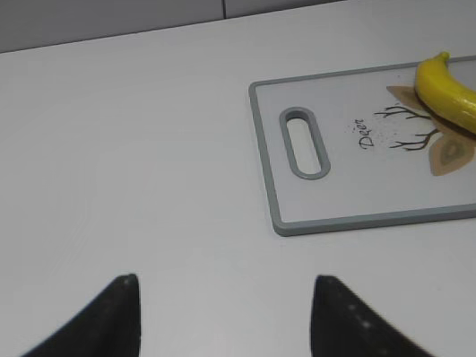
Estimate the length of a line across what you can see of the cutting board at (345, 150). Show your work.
True size ~ 21.8 cm
Opposite edges: (261, 159), (473, 137)
Size in the image = sqrt((473 - 261)**2 + (159 - 137)**2) = 213 px
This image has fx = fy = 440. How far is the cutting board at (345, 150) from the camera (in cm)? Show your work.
Distance = focal length * true size / size in the image = 440 * 21.8 / 213 = 45.0 cm
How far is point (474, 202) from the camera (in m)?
0.406
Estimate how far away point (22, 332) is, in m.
0.373
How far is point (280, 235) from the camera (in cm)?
41.1
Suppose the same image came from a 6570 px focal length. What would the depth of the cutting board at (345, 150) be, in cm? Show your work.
Distance = focal length * true size / size in the image = 6570 * 21.8 / 213 = 672.4 cm
